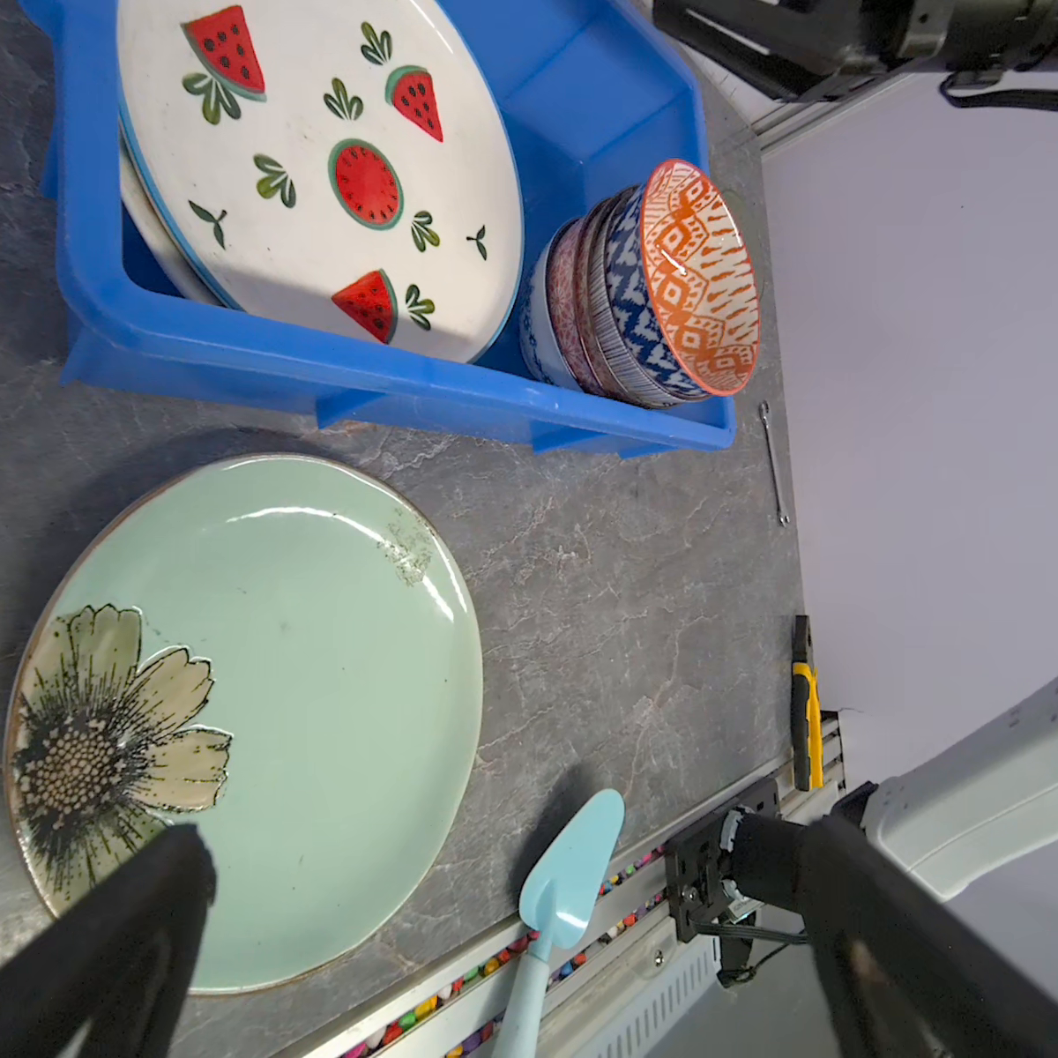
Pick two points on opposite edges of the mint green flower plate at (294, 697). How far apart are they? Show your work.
Physical span ≈ 19.7 cm
Edge pixels: (46, 605), (450, 828)
Span in the image = √((450 - 46)² + (828 - 605)²) = 461 px
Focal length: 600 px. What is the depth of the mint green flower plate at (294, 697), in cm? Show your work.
Depth = focal length · physical span / span in the image = 600 · 19.7 / 461 = 25.6 cm
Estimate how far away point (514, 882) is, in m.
0.351
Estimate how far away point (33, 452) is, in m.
0.214
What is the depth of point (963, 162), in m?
0.655
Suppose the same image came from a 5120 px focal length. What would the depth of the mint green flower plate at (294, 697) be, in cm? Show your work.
Depth = focal length · physical span / span in the image = 5120 · 19.7 / 461 = 218.8 cm
